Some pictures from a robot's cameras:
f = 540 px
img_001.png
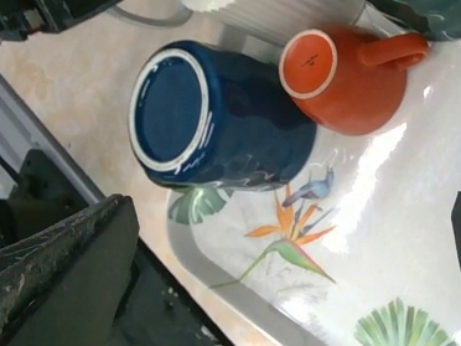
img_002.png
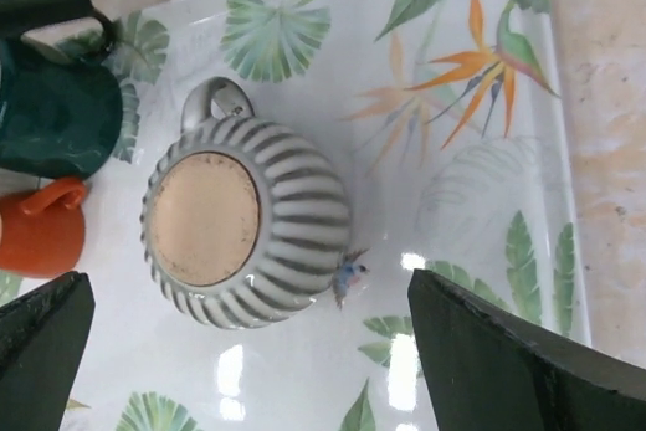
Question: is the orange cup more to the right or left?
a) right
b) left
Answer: b

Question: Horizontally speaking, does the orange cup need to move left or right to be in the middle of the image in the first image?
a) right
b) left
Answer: b

